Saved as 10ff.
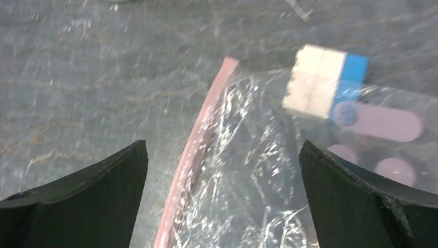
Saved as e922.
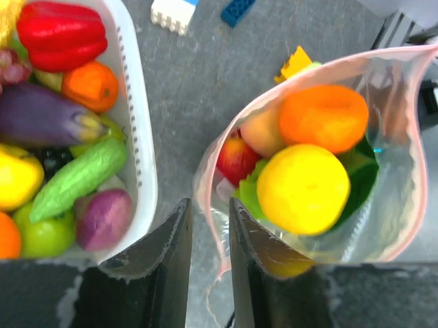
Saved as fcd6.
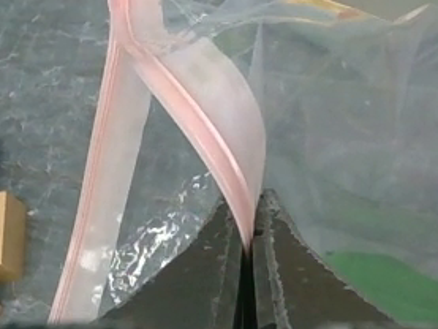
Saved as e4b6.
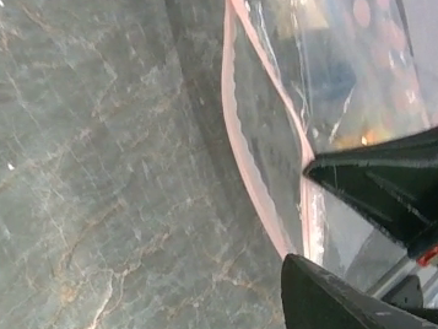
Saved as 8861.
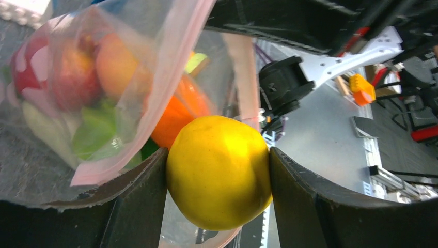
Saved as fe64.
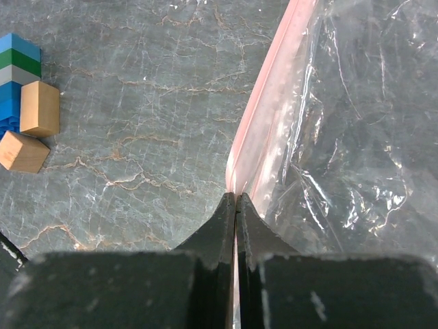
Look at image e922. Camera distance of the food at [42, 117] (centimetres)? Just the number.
31.2
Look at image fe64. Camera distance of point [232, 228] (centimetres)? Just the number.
10.1
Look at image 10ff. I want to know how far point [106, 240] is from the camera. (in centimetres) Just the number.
9.9
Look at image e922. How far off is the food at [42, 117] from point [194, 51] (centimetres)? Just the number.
28.2
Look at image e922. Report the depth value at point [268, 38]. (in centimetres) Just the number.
54.7
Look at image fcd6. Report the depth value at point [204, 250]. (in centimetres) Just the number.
10.6
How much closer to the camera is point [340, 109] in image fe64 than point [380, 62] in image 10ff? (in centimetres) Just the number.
5.4
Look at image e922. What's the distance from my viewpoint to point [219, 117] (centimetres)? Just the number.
49.2
